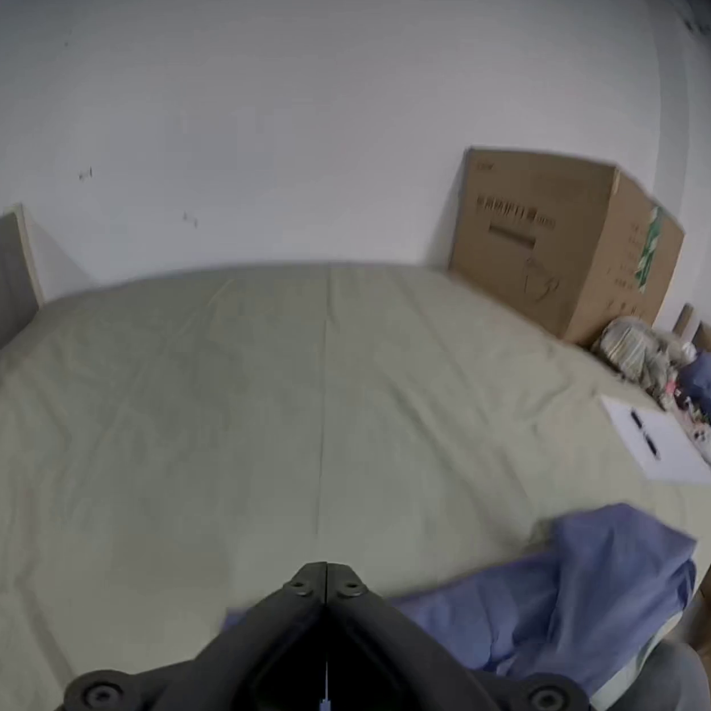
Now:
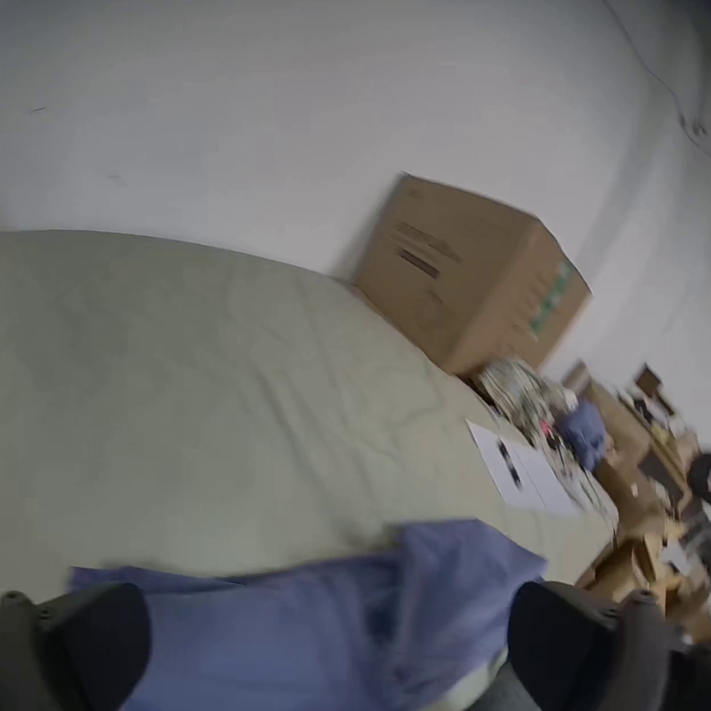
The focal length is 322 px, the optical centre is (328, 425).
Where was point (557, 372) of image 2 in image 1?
[668, 322]
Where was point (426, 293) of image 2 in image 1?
[527, 265]
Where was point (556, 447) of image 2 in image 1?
[684, 407]
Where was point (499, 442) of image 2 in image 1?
[632, 412]
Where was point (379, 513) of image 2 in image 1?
[531, 510]
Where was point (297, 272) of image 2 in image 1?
[393, 270]
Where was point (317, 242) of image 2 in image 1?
[403, 235]
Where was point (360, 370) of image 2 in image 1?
[484, 359]
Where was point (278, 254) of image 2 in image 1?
[369, 256]
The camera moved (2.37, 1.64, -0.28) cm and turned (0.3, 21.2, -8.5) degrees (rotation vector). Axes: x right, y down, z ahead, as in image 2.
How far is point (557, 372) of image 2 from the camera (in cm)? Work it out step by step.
Match in image 1: (668, 322)
Lens distortion: too large to triangulate
Depth ≈ 208.4 cm
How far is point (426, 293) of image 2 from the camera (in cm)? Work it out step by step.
Match in image 1: (527, 265)
Lens distortion: too large to triangulate
Depth ≈ 89.6 cm
